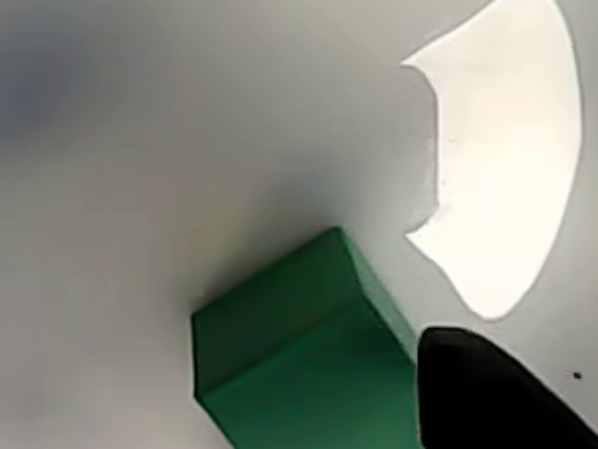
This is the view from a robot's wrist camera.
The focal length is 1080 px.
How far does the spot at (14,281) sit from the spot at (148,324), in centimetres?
2

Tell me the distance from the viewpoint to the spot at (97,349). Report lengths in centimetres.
14

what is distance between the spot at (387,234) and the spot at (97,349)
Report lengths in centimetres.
4

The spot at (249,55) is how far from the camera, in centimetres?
13

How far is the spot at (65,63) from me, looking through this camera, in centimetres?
13

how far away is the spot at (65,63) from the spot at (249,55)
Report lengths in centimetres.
2

